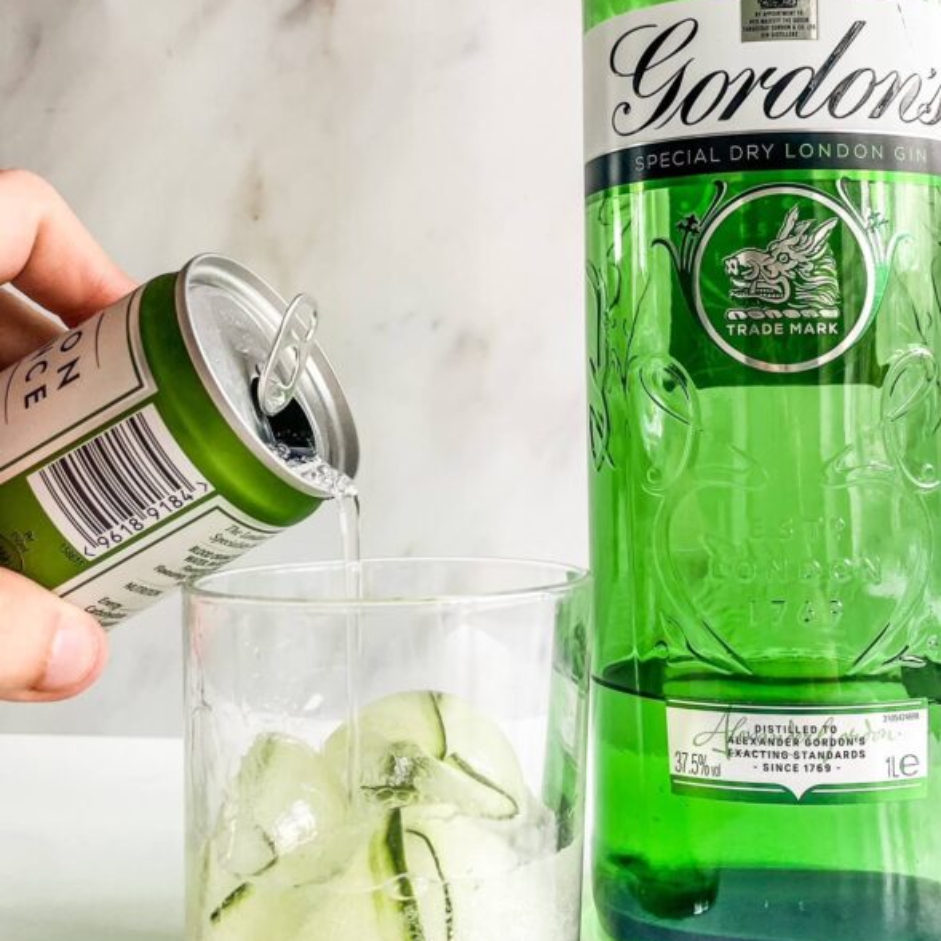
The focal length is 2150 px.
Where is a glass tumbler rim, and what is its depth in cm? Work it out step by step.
Pixel: (512, 595)
Edge pixels: (184, 588), (590, 575)
Apparent size = √((590 - 184)² + (588 - 575)²) = 406 px
Actual size ≈ 8.3 cm
Depth = focal length × actual size / apparent size = 2150 × 8.3 / 406 = 44.0 cm
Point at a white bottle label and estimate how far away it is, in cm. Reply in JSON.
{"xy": [777, 82], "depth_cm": 48.3}
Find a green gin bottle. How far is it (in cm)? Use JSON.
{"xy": [790, 381], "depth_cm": 48.4}
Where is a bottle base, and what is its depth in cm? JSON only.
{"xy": [799, 925], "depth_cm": 47.4}
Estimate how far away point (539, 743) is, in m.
0.43
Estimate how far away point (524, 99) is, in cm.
66.2
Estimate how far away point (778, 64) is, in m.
0.48
